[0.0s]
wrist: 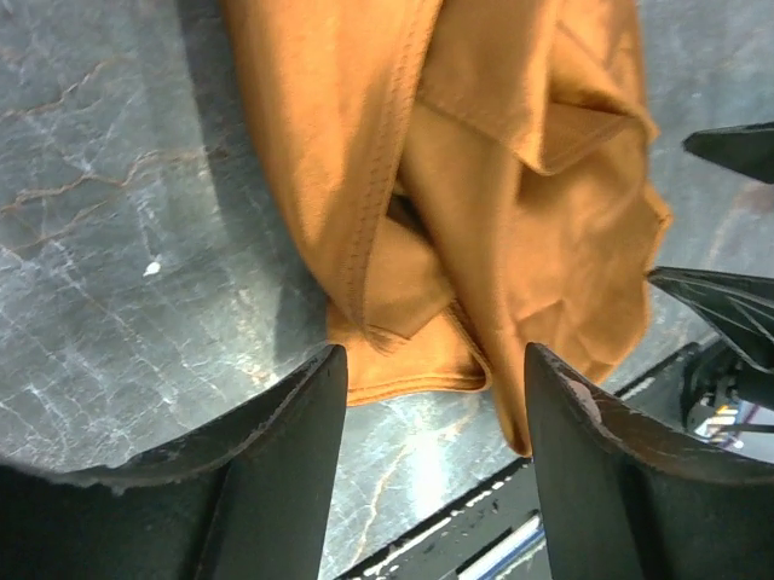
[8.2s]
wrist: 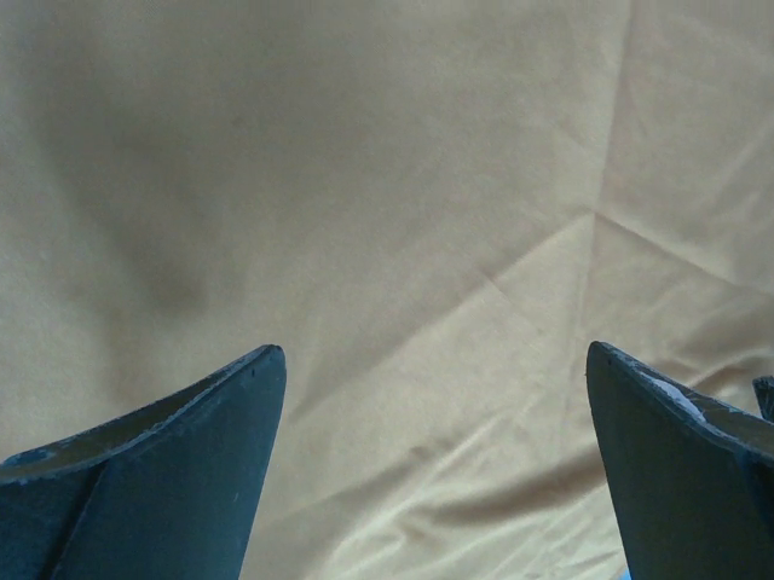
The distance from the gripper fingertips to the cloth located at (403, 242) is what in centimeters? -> 5.2 cm
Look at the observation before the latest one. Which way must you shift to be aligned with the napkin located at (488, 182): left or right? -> right
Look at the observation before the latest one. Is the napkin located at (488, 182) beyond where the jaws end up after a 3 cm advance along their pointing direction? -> yes
